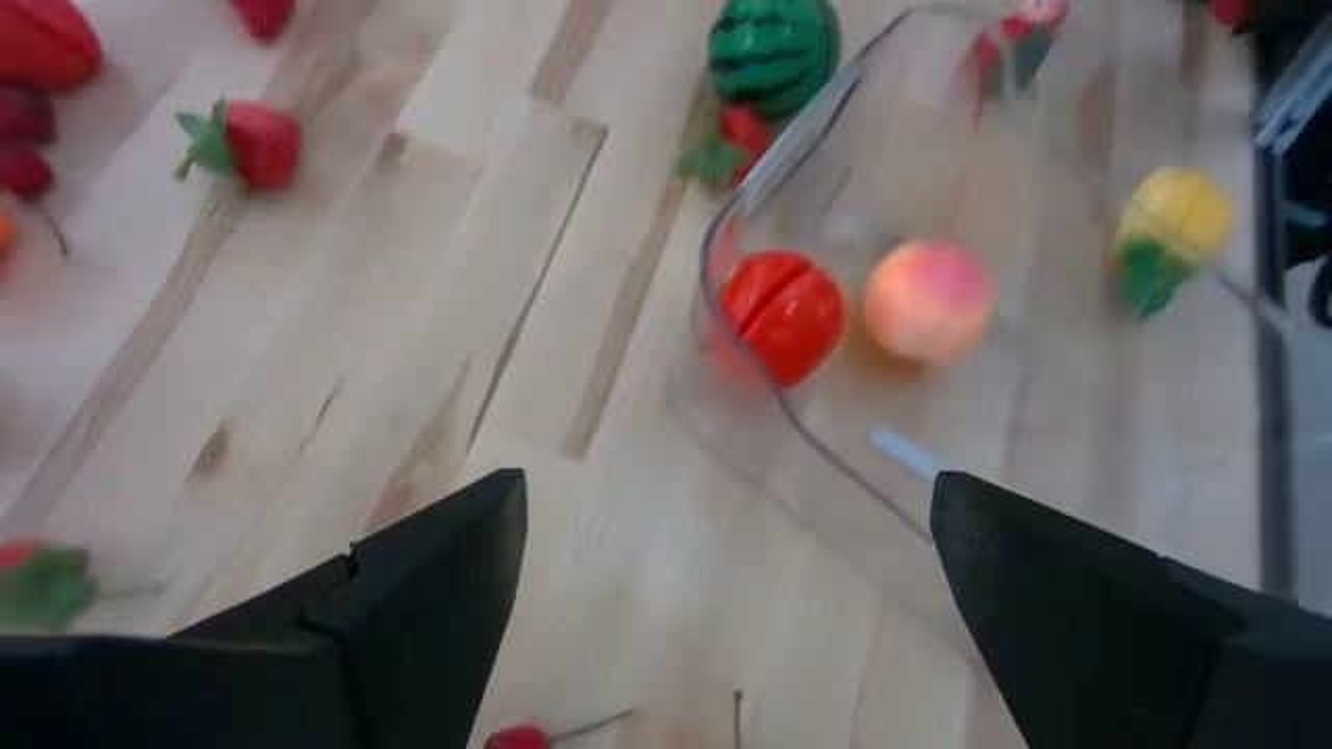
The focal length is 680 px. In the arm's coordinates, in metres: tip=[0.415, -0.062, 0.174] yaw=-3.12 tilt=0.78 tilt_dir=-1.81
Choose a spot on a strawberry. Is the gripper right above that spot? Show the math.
Strawberry: at (246, 138)
Going straight down, the gripper lands at: (595, 593)
Offset right in the image ≈ -0.146 m
Offset up in the image ≈ 0.160 m
Image right, in the arm's axes = (cos(yaw), sin(yaw)) = (cos(-3.12), sin(-3.12)) = (-1.000, -0.022)
Image up, in the arm's axes = (-sin(yaw), cos(yaw)) = (0.022, -1.000)
Move = offset right × image right + offset up × image up = -0.146 × (-1.000, -0.022) + 0.160 × (0.022, -1.000) = (0.150, -0.157) m
Target = tip + move = (0.415, -0.062) + (0.150, -0.157) = (0.565, -0.219) m
Distance to move = √(0.150² + (-0.157)²) = 0.217 m
Lined up (within 0.02 m)? 0.217 ≥ 0.02, so no
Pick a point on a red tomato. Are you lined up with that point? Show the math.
Red tomato: at (783, 302)
Going straight down, the gripper lands at: (595, 593)
Offset right in the image ≈ 0.056 m
Offset up in the image ≈ 0.098 m
Image right, in the arm's axes = (cos(yaw), sin(yaw)) = (cos(-3.12), sin(-3.12)) = (-1.000, -0.022)
Image up, in the arm's axes = (-sin(yaw), cos(yaw)) = (0.022, -1.000)
Move = offset right × image right + offset up × image up = 0.056 × (-1.000, -0.022) + 0.098 × (0.022, -1.000) = (-0.054, -0.099) m
Target = tip + move = (0.415, -0.062) + (-0.054, -0.099) = (0.361, -0.161) m
Distance to move = √((-0.054)² + (-0.099)²) = 0.113 m
Lined up (within 0.02 m)? 0.113 ≥ 0.02, so no
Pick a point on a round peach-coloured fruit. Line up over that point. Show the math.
Round peach-coloured fruit: at (927, 288)
Going straight down, the gripper lands at: (595, 593)
Offset right in the image ≈ 0.124 m
Offset up in the image ≈ 0.117 m
Image right, in the arm's axes = (cos(yaw), sin(yaw)) = (cos(-3.12), sin(-3.12)) = (-1.000, -0.022)
Image up, in the arm's axes = (-sin(yaw), cos(yaw)) = (0.022, -1.000)
Move = offset right × image right + offset up × image up = 0.124 × (-1.000, -0.022) + 0.117 × (0.022, -1.000) = (-0.121, -0.120) m
Target = tip + move = (0.415, -0.062) + (-0.121, -0.120) = (0.294, -0.182) m
Distance to move = √((-0.121)² + (-0.120)²) = 0.170 m
Lined up already (within 0.02 m)? 0.170 ≥ 0.02, so no
